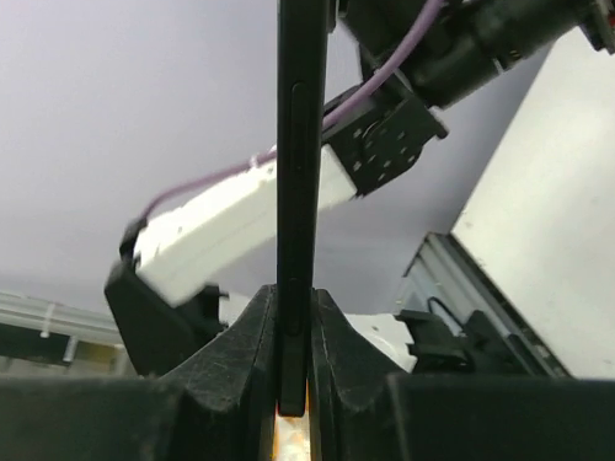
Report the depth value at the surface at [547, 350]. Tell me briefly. I'd say 50.9 centimeters.
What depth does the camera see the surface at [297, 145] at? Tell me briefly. Looks like 9.2 centimeters.
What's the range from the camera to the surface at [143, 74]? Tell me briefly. About 60.0 centimeters from the camera.
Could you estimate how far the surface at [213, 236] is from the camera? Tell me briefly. It's 36.6 centimeters away.
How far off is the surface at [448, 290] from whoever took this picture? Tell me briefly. About 69.7 centimeters from the camera.
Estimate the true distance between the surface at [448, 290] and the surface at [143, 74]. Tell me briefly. 50.4 centimeters
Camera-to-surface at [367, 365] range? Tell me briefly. The surface at [367, 365] sits about 8.4 centimeters away.
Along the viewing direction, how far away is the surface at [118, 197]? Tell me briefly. Roughly 67.3 centimeters from the viewpoint.
